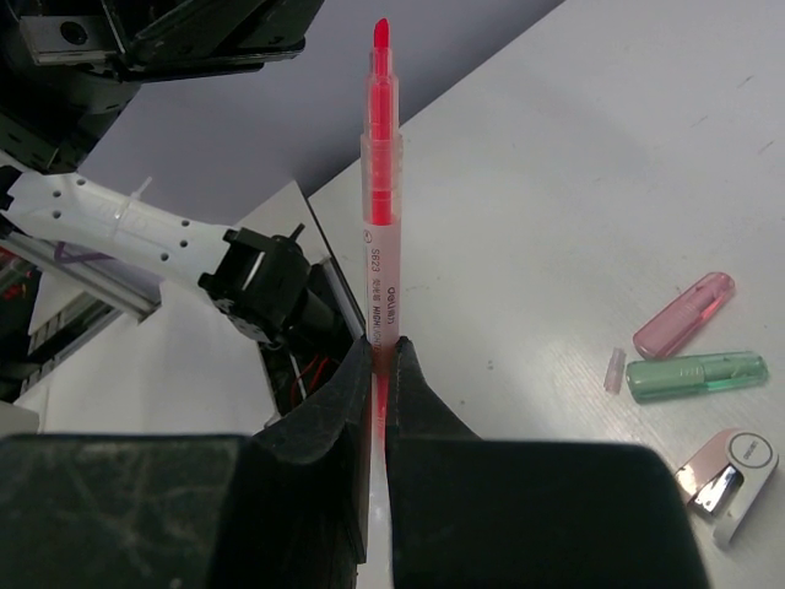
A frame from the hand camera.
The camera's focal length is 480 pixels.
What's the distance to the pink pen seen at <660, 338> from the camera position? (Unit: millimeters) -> Roughly 350 millimeters
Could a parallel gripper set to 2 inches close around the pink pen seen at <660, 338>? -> Yes
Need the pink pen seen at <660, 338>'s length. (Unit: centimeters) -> Roughly 8.8 centimeters
